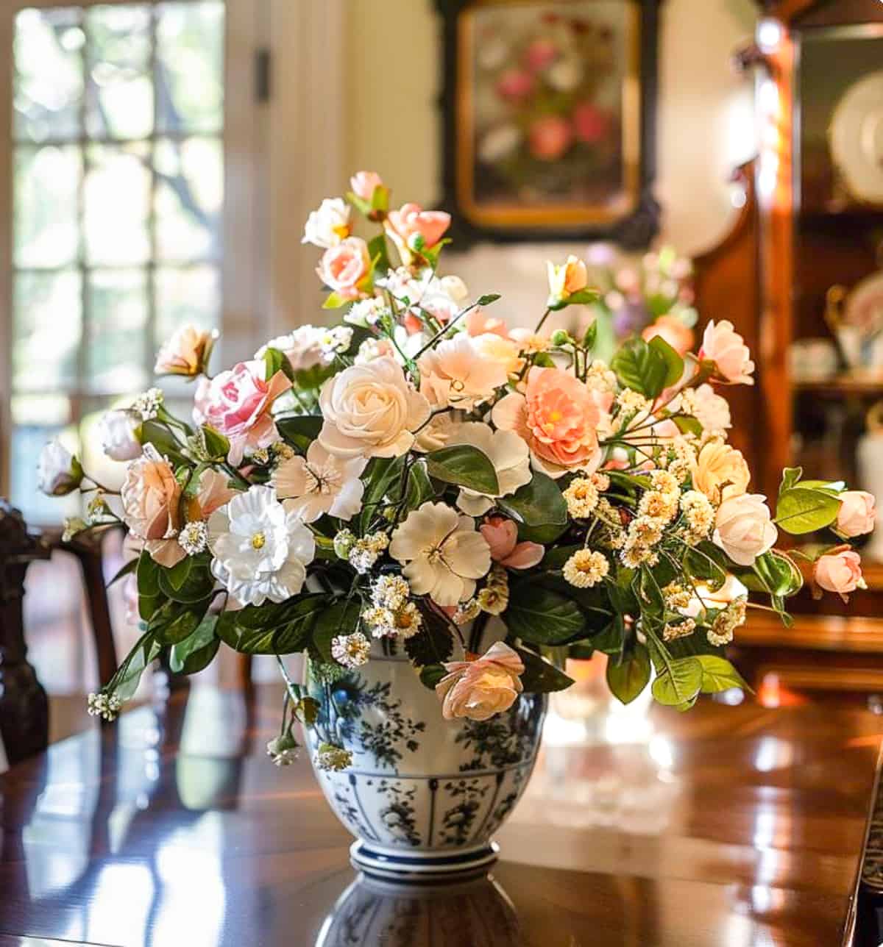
Please tell me the depth of the spot at (x=354, y=267) as seen from the camera.
[A] 243 cm
[B] 169 cm

[B]

What depth does the camera see the peach rose at (x=152, y=506) at?
[A] 152 cm
[B] 74 cm
[C] 312 cm

[A]

The vase base at (x=422, y=864) to the blue and white porcelain vase at (x=419, y=771), how far?
[A] 5 cm
[B] 9 cm

[B]

What is the Euclidean distance between the white rose at (x=371, y=411) and the white daisy-like flower at (x=260, y=548)?
[A] 25 cm
[B] 97 cm
[C] 49 cm
[D] 13 cm

[D]

Could you work out the distance between the formal flower arrangement at (x=450, y=490) and the peach rose at (x=152, y=506)?
[A] 38 cm
[B] 22 cm

[B]

What is the distance between the camera and the formal flower arrangement?
[A] 289 cm
[B] 155 cm
[C] 538 cm
[D] 83 cm

[B]

